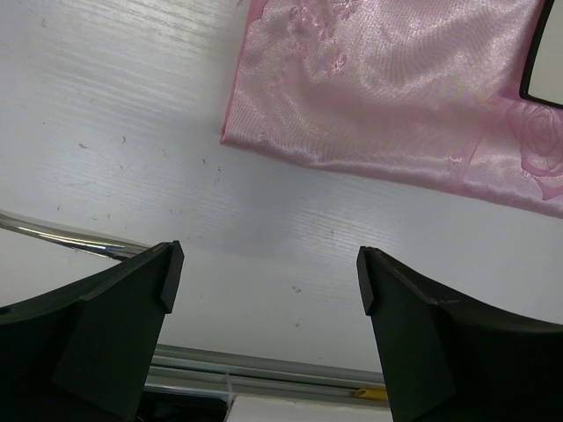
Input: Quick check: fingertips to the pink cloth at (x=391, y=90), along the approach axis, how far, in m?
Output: Estimated 0.121 metres.
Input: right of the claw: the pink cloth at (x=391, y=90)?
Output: Yes.
